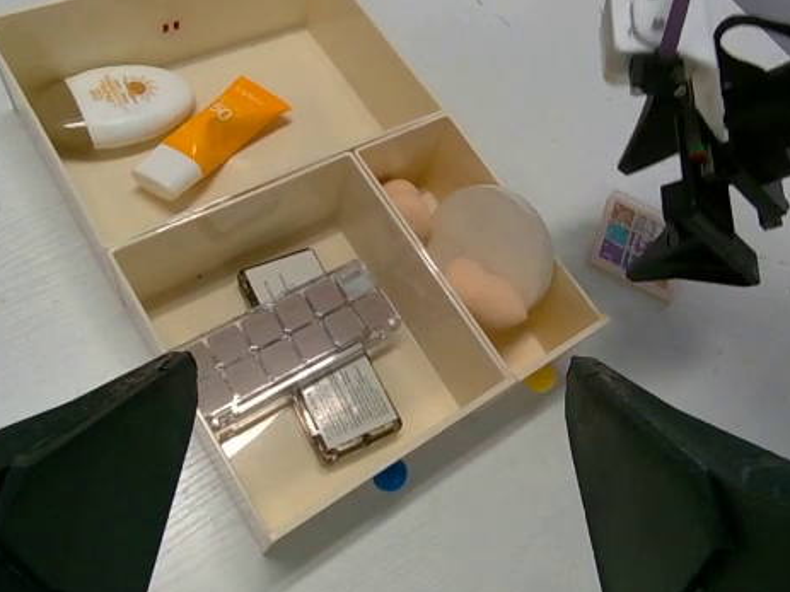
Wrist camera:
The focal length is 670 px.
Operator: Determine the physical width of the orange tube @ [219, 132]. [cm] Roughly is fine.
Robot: roughly 3 cm
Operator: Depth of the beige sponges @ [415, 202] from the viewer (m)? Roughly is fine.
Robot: roughly 0.42 m
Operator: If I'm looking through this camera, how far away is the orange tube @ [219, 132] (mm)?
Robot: roughly 436 mm
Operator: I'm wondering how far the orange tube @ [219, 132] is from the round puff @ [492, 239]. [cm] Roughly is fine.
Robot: roughly 19 cm
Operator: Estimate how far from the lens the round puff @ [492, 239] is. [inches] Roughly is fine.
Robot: roughly 16 in
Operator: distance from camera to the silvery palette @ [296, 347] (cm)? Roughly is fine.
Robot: roughly 38 cm
